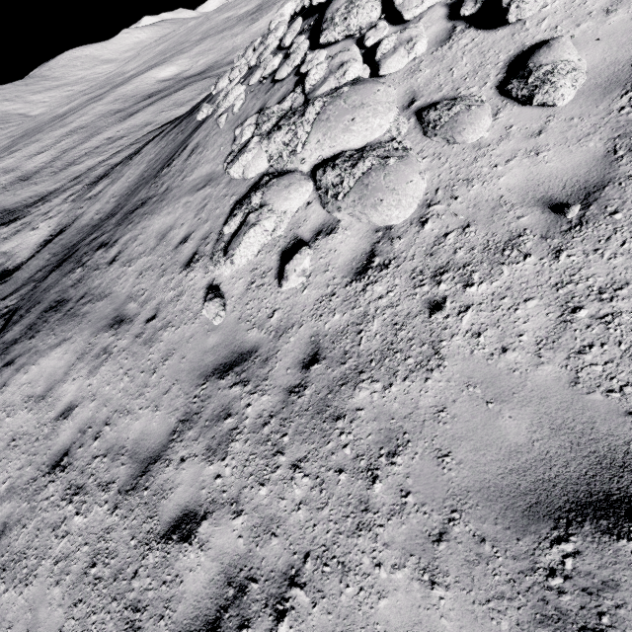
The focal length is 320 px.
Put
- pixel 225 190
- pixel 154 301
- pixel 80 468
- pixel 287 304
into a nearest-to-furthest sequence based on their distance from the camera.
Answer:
pixel 287 304 → pixel 80 468 → pixel 154 301 → pixel 225 190

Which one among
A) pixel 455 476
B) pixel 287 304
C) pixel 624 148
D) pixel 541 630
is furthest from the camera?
pixel 287 304

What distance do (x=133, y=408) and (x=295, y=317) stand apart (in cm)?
310

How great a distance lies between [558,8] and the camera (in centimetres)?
415

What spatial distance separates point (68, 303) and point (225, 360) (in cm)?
734

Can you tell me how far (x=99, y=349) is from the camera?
265 inches

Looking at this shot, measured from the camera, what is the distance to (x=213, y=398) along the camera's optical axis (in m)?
4.36

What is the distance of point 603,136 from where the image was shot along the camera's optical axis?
318cm

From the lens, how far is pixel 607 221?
2.85 meters

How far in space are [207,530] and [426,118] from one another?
5874 mm

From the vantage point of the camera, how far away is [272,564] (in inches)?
113

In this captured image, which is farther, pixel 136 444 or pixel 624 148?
pixel 136 444

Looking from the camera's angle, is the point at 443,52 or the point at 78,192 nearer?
the point at 443,52

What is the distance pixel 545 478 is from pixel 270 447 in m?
2.51

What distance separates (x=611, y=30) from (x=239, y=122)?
8.08 m

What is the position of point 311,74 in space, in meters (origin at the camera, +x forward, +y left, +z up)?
(6.31, 0.09, 4.82)

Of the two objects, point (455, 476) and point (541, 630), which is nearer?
point (541, 630)

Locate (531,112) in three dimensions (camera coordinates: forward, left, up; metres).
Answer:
(3.72, -2.54, 2.40)

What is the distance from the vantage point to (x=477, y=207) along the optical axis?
3.61 metres

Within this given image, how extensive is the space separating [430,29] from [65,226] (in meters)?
21.7

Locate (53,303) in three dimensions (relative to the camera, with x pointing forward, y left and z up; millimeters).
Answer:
(9672, 8025, 378)

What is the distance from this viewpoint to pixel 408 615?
2250 mm

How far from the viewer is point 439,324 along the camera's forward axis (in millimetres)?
3264
